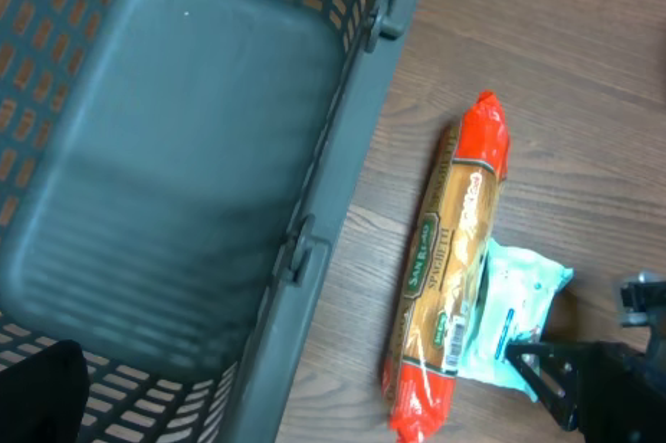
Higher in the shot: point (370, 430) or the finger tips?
In the shot, the finger tips appear higher than point (370, 430).

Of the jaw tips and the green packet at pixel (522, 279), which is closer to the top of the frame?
The green packet at pixel (522, 279) is closer to the top edge than the jaw tips.

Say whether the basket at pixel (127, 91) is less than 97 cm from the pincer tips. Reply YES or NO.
YES.

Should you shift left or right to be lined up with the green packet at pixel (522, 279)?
Relative to the gripper, the green packet is on the right.

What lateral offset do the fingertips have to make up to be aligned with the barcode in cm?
The arm's lateral step to align the jaws with the barcode is 11.1 cm to the right.

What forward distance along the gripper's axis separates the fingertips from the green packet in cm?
The remaining forward travel before the fingers are even with the green packet is 27.9 cm.

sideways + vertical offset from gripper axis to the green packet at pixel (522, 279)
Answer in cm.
The in-plane displacement from the gripper axis to the green packet at pixel (522, 279) amounts to 17.8 cm to the right and 17.7 cm down.

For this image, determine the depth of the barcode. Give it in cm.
The camera is separated from the barcode by 39.0 cm.

